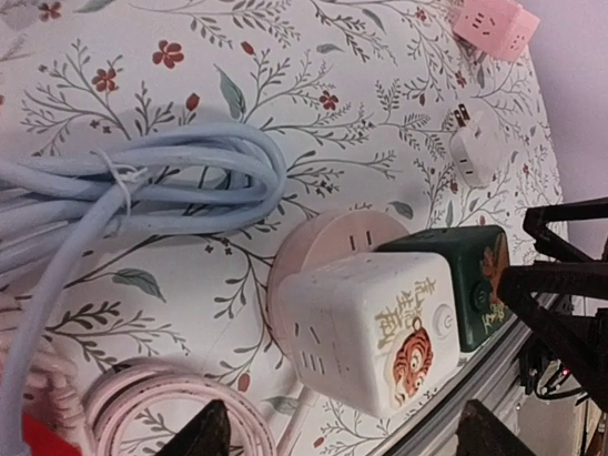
Question: Picture a shutter sliding down over the image from the top. Which gets covered first: the pink cube @ (494, 22) or the white adapter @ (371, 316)? Return JSON.
Answer: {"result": "the pink cube"}

Question: To check whether a tray fits between them, you run a ruler from the white adapter toward the pink cube @ (494, 22). Which way in the picture does it point, right or left? Return JSON.
Answer: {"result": "right"}

Question: In the OpenGL convention, where the camera looks down the negative z axis, which object has a z value nearer to zero, the pink cube @ (494, 22) or the white adapter? Return JSON.
Answer: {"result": "the white adapter"}

Question: Scanning this image left to right, as in English, would you reach the pink cube @ (494, 22) after or before the centre? Return JSON.
Answer: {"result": "after"}

Question: If the camera's view of one object were obstructed by the other after lining them up, which would be getting obstructed, the pink cube @ (494, 22) or the white adapter? Return JSON.
Answer: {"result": "the pink cube"}

